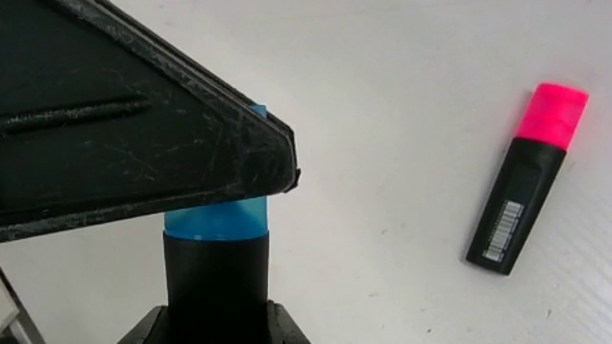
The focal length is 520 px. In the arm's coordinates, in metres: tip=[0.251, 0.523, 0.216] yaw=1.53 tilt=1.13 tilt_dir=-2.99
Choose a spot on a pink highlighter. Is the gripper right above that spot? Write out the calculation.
Pink highlighter: pixel (535, 156)
Spot straight below the gripper: (220, 316)
Offset right in the image ≈ 0.108 m
Offset up in the image ≈ 0.090 m
Image right, in the arm's axes = (cos(yaw), sin(yaw)) = (cos(1.53), sin(1.53)) = (0.041, 0.999)
Image up, in the arm's axes = (-sin(yaw), cos(yaw)) = (-0.999, 0.041)
Move = offset right * image right + offset up * image up = 0.108 * (0.041, 0.999) + 0.090 * (-0.999, 0.041) = (-0.085, 0.112) m
New position = tip + move = (0.251, 0.523) + (-0.085, 0.112) = (0.166, 0.635) m
Length of the move = sqrt((-0.085)^2 + 0.112^2) = 0.141 m
Lined up (within 0.02 m)? 0.141 >= 0.02, so no
